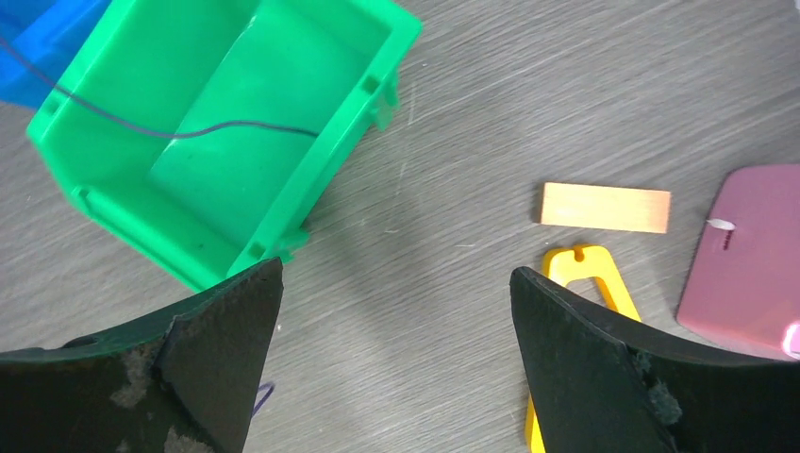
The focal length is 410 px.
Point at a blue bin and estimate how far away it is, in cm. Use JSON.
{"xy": [45, 25], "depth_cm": 20.3}
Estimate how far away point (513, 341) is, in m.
0.261
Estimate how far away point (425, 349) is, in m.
0.262
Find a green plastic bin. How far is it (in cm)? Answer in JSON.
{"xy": [187, 65], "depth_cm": 23.8}
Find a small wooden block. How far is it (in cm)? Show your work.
Pixel: (587, 207)
Endpoints: (543, 203), (668, 212)
Apparent size = √((668 - 543)² + (212 - 203)²) = 125 px
Physical size ≈ 7.5 cm
Depth = focal length · physical size / apparent size = 410 · 7.5 / 125 = 24.6 cm
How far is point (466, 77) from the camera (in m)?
0.254
